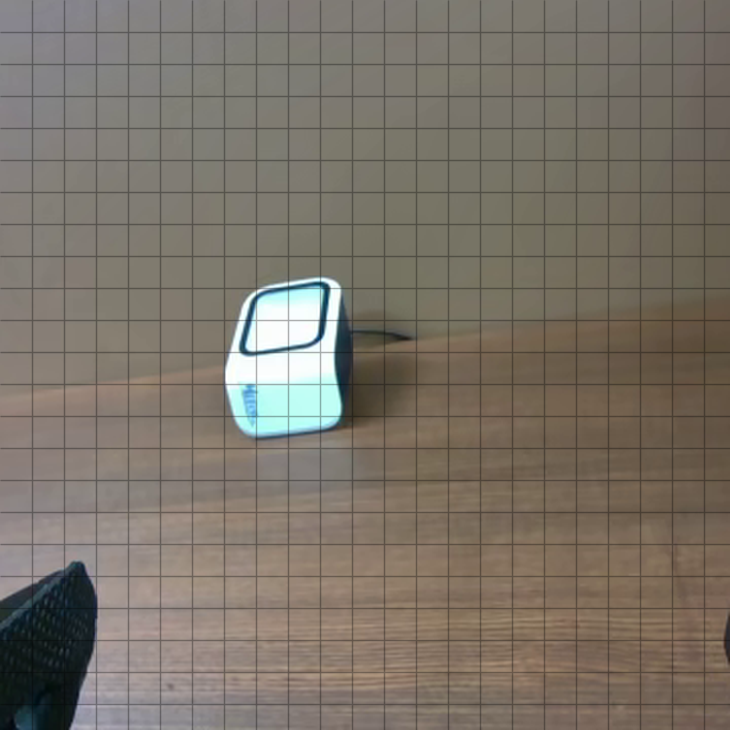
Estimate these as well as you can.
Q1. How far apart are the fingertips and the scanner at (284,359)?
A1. ~42.0 centimeters

